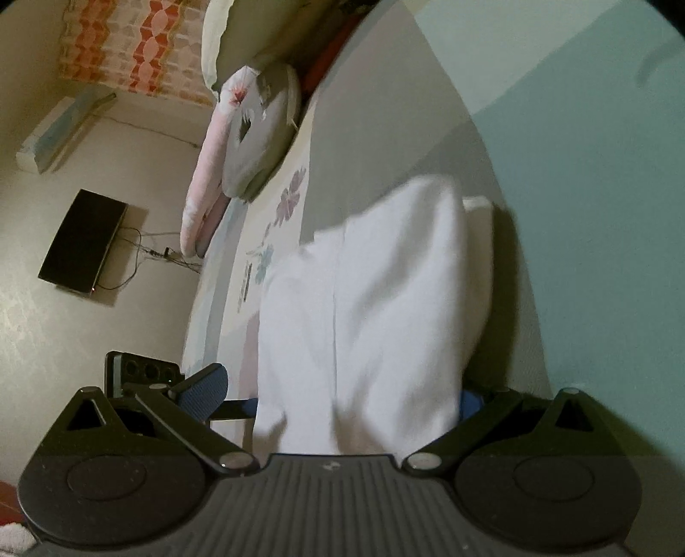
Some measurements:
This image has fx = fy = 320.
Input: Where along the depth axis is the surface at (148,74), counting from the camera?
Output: 1.93 meters
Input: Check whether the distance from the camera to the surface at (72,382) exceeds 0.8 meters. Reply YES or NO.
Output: YES
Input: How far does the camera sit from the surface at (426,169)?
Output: 0.19 meters
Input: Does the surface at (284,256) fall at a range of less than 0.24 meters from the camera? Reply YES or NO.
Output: NO
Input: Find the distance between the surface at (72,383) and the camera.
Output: 1.39 meters
